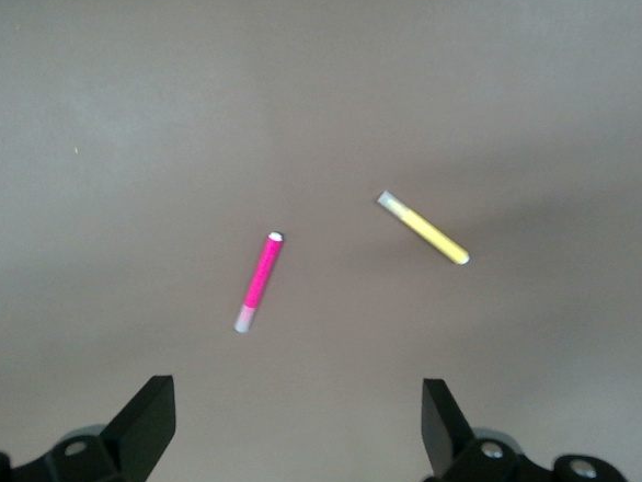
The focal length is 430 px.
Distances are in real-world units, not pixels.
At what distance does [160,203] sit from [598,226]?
20.62 inches

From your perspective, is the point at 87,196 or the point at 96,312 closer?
the point at 87,196

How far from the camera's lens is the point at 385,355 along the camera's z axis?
54.8 centimetres

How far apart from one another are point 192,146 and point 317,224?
166 mm

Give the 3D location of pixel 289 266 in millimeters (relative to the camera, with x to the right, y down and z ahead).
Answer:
(-37, 31, 514)

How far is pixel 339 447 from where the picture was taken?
0.586 metres

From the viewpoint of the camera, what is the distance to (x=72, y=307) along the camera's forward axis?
0.525 metres

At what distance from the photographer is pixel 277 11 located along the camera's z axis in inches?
17.25

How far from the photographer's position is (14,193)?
1.598ft

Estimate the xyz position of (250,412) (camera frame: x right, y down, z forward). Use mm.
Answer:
(-94, 229, 569)

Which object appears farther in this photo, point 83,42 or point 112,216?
point 112,216

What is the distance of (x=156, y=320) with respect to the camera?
53.1cm

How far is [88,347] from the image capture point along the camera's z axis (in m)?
0.540

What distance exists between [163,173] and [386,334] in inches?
13.05

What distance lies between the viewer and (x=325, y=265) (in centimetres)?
51.4

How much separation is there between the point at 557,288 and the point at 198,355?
46.2 centimetres

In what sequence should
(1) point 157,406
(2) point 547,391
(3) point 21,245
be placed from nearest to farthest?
(1) point 157,406 < (3) point 21,245 < (2) point 547,391

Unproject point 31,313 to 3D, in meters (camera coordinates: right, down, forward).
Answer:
(-0.357, 0.090, 0.527)

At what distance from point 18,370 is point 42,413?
67mm

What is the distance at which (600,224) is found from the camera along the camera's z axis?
0.504 m

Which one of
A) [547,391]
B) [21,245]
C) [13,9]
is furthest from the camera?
[547,391]

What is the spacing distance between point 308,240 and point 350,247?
0.050 m

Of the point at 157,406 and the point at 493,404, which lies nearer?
the point at 157,406
